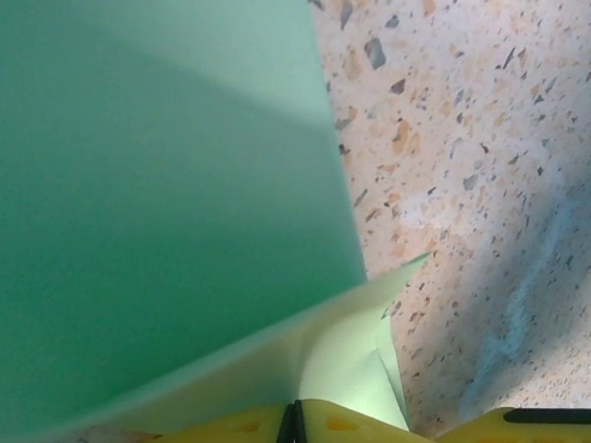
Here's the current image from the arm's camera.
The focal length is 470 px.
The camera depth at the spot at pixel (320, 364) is 9.1 cm.
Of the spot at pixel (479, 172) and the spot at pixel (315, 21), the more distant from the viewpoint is the spot at pixel (479, 172).
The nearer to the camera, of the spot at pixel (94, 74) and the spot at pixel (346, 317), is the spot at pixel (94, 74).
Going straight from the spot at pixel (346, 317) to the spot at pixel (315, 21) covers 5.3 cm.
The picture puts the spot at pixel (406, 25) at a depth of 7.2 cm.
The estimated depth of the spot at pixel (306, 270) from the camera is 7.9 cm.
